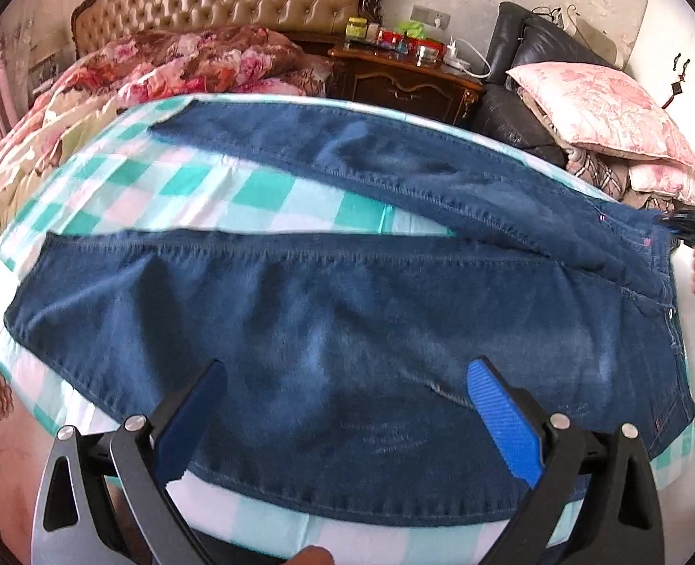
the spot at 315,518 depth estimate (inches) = 5.5
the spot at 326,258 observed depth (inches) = 9.8
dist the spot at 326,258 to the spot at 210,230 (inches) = 4.7
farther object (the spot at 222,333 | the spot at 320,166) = spot at 320,166
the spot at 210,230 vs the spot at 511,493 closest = spot at 511,493
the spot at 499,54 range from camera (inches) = 30.4
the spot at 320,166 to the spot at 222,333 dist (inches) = 7.8
